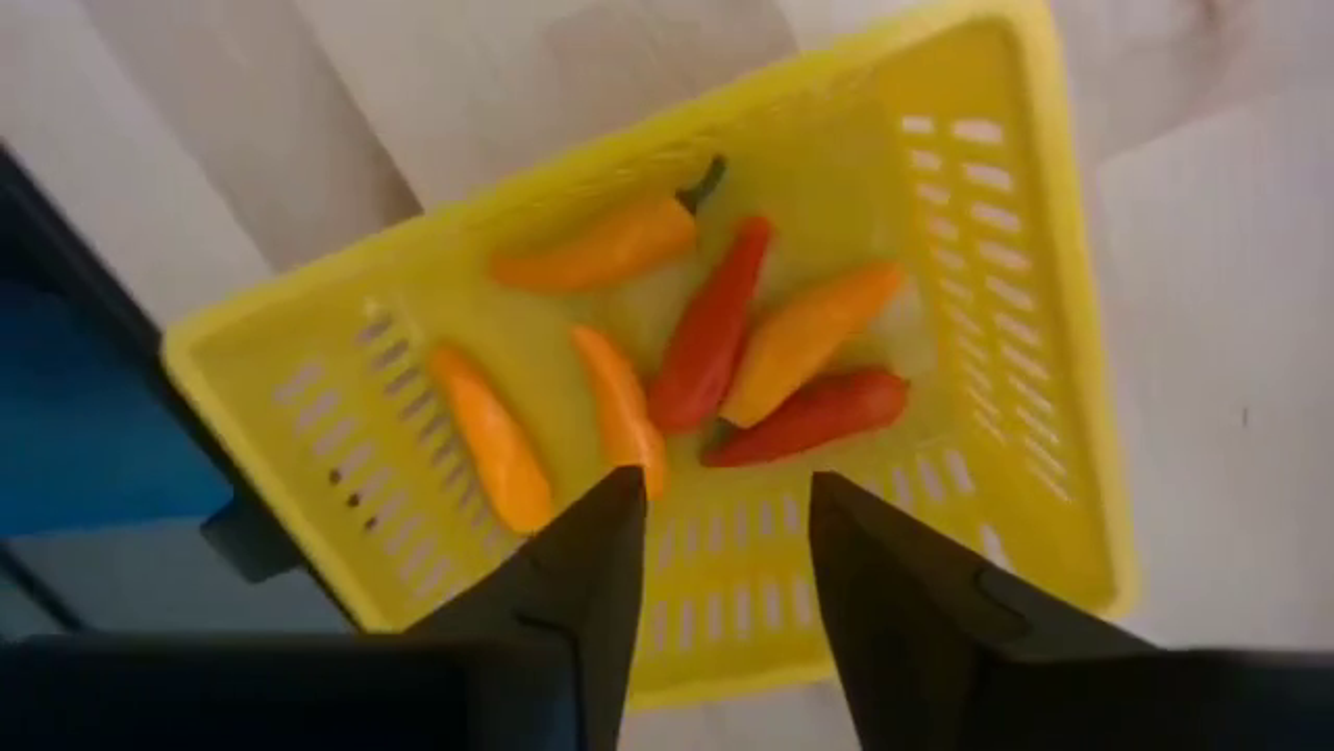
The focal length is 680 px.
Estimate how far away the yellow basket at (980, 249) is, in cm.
11.8
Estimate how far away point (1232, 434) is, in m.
0.163
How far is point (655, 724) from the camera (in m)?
0.235
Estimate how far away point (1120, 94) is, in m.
0.136
